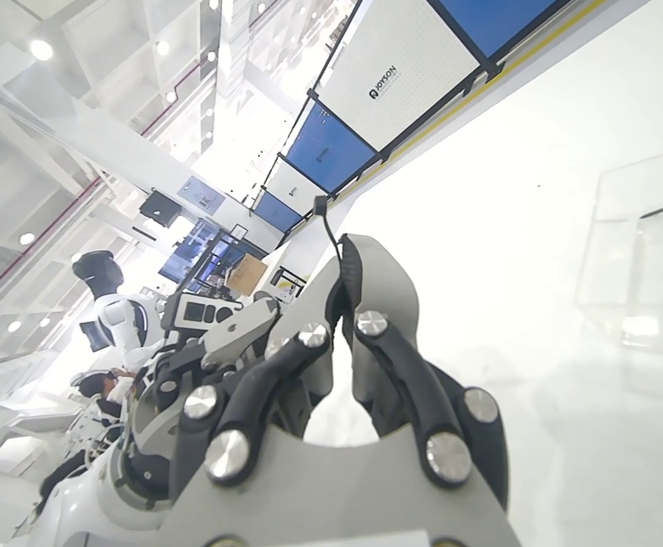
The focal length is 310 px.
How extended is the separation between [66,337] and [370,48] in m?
6.448

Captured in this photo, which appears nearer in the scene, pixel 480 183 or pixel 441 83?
pixel 480 183

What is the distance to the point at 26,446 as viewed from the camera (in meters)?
4.129

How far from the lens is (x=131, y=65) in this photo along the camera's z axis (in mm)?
4236

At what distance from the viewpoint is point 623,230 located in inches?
6.73

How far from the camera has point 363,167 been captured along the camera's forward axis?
3.324 meters

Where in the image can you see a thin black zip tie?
(330, 229)

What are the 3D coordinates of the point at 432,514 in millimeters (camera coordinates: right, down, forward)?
(19, 43, 52)

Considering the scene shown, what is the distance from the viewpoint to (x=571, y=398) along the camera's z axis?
0.150m

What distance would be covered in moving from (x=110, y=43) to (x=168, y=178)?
1947mm

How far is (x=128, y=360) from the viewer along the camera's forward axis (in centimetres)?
138.8

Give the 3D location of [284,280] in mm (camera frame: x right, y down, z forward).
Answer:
(-417, 58, 2863)

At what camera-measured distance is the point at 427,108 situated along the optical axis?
2417mm

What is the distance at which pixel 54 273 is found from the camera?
16.529 feet

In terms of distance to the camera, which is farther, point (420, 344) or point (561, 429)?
point (420, 344)

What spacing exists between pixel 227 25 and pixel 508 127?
6.080 metres

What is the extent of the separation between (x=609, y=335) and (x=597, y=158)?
6.13 inches

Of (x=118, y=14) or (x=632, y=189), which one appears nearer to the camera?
(x=632, y=189)
